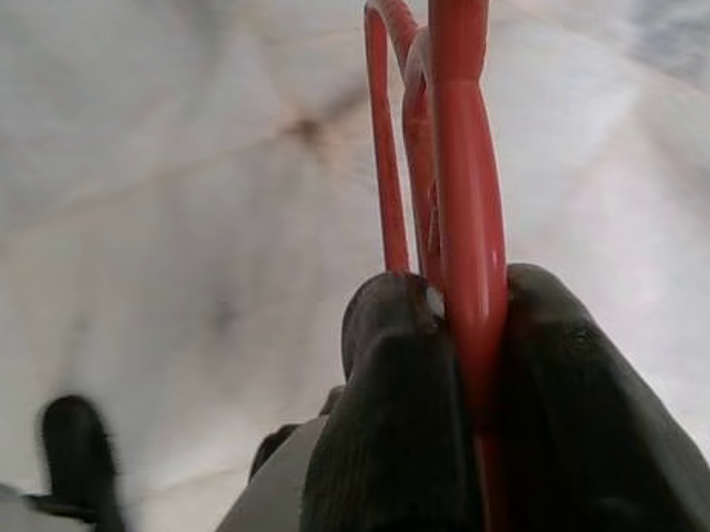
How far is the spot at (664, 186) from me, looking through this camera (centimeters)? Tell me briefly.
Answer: 63.7 cm from the camera.
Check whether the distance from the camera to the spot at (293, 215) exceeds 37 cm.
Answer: Yep.
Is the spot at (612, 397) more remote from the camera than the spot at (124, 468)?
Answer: Nope.
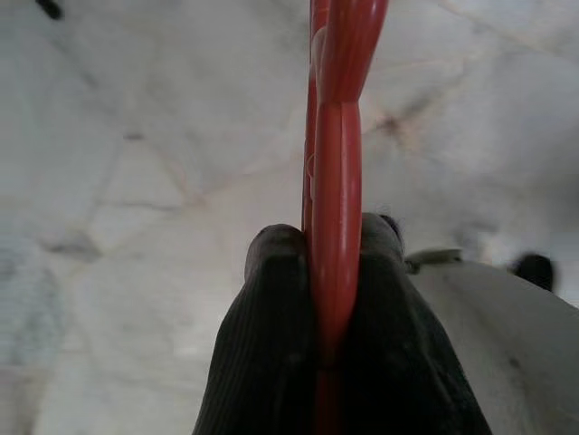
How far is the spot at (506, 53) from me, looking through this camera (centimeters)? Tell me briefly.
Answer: 61.1 cm from the camera.
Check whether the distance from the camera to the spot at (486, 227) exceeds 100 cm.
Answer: Nope.
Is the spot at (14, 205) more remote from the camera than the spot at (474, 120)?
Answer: Yep.
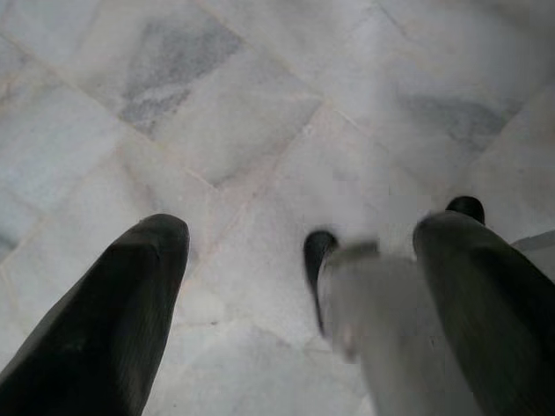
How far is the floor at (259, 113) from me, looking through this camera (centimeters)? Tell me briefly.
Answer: 63.6 cm from the camera.
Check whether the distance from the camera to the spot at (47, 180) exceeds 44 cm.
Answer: Yep.
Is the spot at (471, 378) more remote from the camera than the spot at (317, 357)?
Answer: Nope.
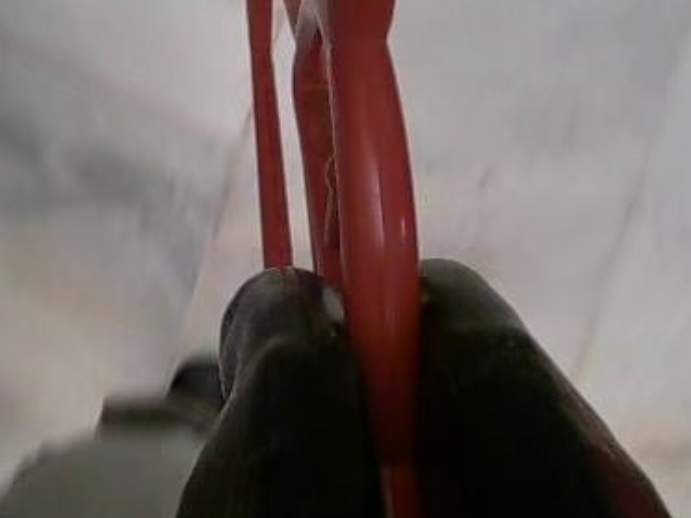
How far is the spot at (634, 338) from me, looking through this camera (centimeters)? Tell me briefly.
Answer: 64.8 cm from the camera.
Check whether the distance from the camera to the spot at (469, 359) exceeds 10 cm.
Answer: Nope.
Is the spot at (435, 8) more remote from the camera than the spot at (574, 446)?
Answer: Yep.
